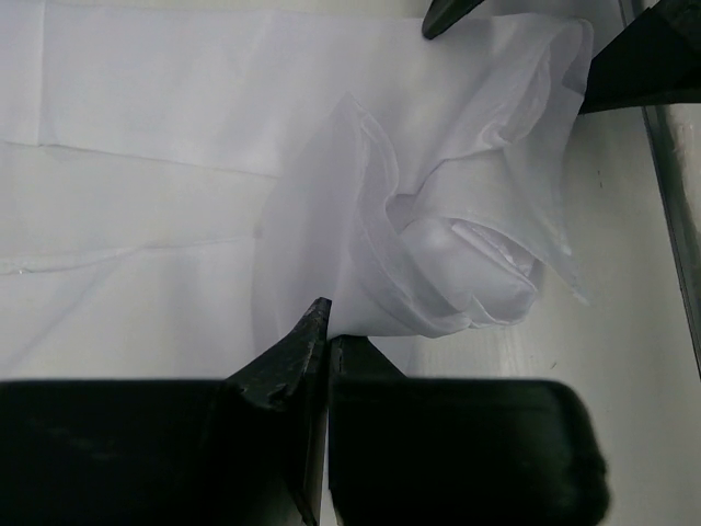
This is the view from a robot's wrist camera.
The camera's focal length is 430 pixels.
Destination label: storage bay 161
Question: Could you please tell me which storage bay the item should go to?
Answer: Storage bay 161

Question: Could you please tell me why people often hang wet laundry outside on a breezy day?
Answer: Moving air carries moisture away, so the laundry dries faster.

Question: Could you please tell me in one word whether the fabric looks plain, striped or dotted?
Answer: Plain

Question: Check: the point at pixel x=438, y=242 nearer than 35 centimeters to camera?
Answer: yes

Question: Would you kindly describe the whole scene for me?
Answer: A thin, pale white cloth lies on a light-coloured surface, fairly flat on the left and bunched up towards the right. Black gripper fingers reach in from the bottom, close to the cloth's edge. More dark, pointed parts are visible at the upper right.

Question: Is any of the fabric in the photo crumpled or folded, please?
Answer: Yes, the fabric on the right side is bunched up and folded over itself.

